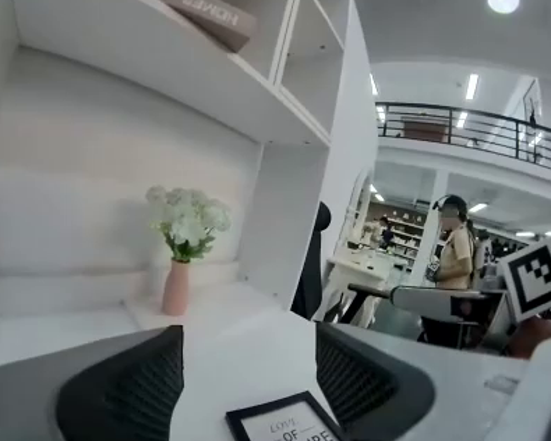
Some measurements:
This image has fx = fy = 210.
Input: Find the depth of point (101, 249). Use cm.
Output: 36.9 cm
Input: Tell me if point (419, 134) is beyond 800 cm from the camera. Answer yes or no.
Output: no
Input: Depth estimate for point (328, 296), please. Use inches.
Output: 62.6 in
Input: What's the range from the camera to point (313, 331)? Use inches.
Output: 21.2 in
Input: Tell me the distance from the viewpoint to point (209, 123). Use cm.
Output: 52.7 cm
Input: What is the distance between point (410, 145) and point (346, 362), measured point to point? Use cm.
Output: 445.2 cm
